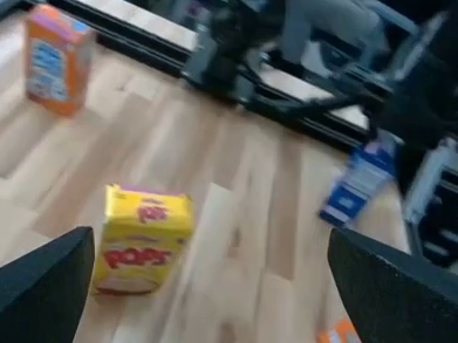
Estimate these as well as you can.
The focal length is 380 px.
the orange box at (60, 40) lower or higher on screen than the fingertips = higher
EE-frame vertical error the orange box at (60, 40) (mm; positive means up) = 58
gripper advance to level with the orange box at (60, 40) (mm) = 373
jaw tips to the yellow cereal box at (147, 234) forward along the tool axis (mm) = 179
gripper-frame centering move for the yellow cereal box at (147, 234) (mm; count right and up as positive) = (-39, -92)
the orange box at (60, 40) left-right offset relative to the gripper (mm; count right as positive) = -153
